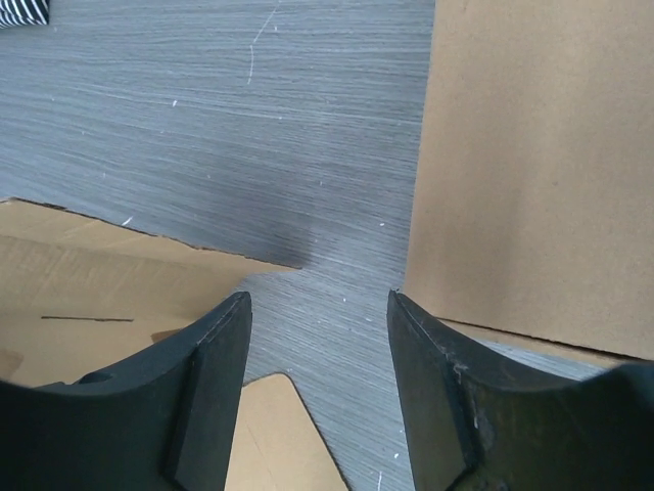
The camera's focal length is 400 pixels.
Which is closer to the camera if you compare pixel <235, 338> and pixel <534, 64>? pixel <235, 338>
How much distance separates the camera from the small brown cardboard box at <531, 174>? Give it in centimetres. ~16.8 cm
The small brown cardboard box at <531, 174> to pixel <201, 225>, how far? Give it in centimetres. ~25.2 cm
